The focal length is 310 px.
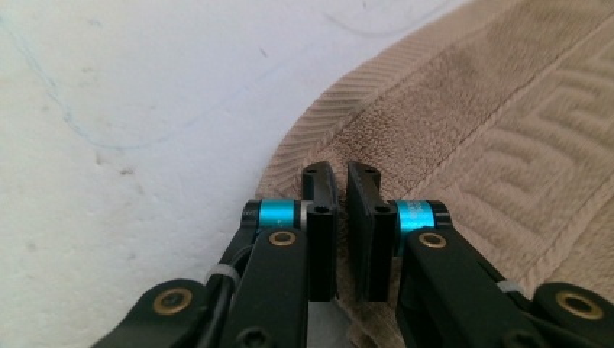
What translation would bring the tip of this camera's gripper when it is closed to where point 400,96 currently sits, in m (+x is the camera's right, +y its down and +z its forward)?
(0.026, -0.037, 0.010)

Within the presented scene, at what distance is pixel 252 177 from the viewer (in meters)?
0.118

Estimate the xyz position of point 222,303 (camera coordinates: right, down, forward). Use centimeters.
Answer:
(-1.6, 2.5, 6.0)

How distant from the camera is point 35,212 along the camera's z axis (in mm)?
119

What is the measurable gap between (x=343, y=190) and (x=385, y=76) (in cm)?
5.6

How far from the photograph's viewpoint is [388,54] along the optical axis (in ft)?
0.469

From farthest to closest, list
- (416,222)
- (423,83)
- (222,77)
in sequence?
1. (222,77)
2. (423,83)
3. (416,222)

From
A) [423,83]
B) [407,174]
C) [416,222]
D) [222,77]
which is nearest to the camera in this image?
[416,222]

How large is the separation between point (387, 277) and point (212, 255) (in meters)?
0.062

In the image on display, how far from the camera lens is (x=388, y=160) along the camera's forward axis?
0.354ft

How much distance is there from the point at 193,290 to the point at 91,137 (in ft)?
0.360

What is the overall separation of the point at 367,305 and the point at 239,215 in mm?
57

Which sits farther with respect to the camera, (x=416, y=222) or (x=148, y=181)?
(x=148, y=181)

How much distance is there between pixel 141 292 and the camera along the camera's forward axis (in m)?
0.106

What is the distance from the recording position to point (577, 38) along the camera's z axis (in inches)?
5.91

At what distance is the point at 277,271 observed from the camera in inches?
2.40

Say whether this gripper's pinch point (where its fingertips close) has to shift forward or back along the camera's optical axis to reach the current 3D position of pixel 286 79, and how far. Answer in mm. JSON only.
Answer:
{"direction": "forward", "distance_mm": 36}

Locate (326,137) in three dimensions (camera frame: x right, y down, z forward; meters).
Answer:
(0.007, -0.013, 0.112)

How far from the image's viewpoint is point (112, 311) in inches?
4.07

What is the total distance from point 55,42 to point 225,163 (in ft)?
0.395

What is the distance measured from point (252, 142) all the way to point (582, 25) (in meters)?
0.174

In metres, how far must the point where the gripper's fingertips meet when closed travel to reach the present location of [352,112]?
0.030

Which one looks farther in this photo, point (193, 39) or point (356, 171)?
point (193, 39)

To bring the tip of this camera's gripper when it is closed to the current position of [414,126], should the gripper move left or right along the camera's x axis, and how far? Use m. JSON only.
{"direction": "right", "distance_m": 0.030}

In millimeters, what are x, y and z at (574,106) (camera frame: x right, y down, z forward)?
(105, -26, 122)

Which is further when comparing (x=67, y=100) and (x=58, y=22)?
(x=58, y=22)

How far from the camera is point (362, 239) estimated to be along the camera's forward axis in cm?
8.1
